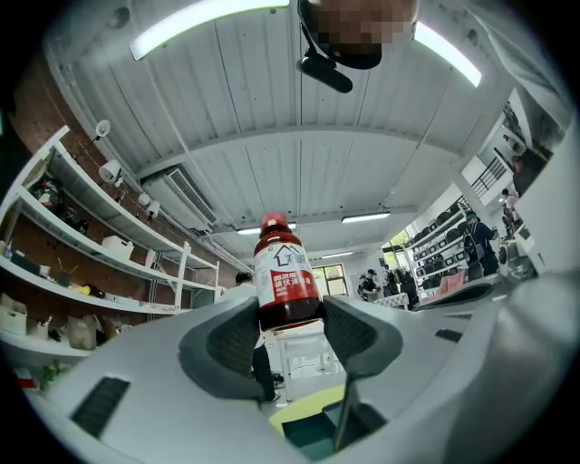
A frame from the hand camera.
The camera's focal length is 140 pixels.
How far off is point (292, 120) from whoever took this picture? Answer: 1.28 m
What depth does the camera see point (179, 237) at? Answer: 2.20 m
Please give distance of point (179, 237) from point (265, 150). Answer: 2.20 m
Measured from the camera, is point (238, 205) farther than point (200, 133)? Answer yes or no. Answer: yes
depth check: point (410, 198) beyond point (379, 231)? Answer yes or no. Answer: no
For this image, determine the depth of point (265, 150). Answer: 1.59 m
